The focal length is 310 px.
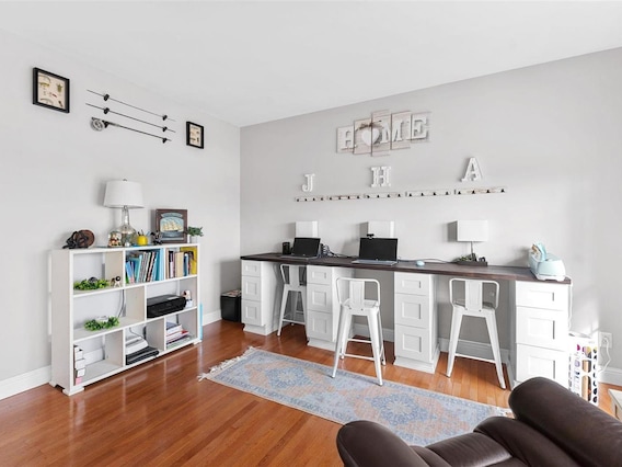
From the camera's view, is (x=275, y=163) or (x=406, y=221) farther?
(x=275, y=163)

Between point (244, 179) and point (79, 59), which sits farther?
point (244, 179)

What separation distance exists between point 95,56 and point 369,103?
8.88ft

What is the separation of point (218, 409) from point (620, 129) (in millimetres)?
3813

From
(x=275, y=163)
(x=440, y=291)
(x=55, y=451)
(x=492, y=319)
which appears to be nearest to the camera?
(x=55, y=451)

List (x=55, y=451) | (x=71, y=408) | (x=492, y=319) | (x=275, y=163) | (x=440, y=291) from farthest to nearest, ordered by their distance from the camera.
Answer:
1. (x=275, y=163)
2. (x=440, y=291)
3. (x=492, y=319)
4. (x=71, y=408)
5. (x=55, y=451)

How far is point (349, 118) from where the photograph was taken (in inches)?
145

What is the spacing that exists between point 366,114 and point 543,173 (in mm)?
1842

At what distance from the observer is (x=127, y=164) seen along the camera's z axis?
306 cm

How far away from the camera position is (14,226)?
2289 mm

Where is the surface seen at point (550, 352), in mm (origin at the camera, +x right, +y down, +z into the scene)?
(1769, 880, 2318)

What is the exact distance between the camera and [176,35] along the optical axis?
7.68 feet

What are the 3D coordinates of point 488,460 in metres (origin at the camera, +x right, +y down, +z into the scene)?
(0.64, 0.82, 1.12)

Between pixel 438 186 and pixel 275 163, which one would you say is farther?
pixel 275 163

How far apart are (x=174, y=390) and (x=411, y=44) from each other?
333 centimetres

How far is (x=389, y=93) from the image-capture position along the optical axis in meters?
3.38

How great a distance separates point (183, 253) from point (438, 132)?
9.75 feet

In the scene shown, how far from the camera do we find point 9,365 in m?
2.27

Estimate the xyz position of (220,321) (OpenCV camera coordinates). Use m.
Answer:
(-1.20, 1.17, 4.04)

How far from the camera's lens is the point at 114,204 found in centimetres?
266

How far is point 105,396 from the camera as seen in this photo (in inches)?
90.0

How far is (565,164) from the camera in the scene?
2.73 meters

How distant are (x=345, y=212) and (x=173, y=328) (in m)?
2.30
